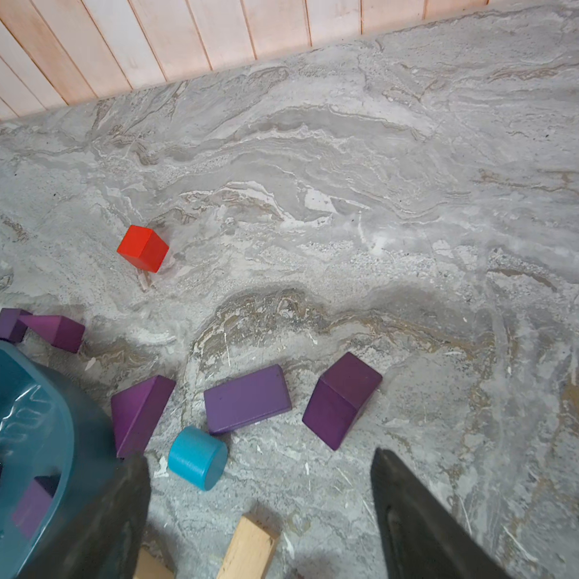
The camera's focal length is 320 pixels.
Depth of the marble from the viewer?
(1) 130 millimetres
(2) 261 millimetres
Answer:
2
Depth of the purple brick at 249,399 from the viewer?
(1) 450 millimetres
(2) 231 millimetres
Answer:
2
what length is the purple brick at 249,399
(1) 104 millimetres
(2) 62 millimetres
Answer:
2
